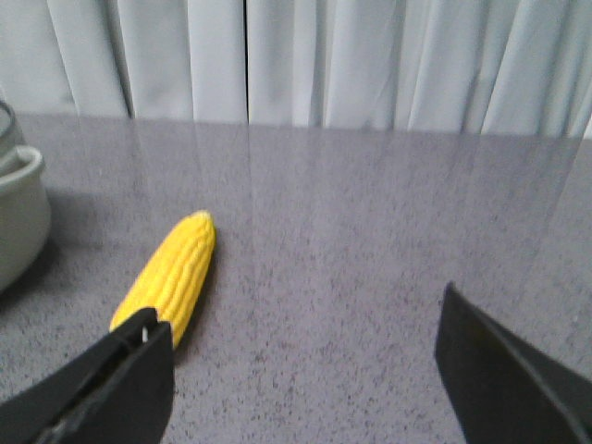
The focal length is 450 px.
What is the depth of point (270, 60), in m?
0.71
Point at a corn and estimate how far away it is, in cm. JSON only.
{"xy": [169, 282], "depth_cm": 35.6}
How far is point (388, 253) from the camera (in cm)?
46.9
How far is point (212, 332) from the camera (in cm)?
37.2
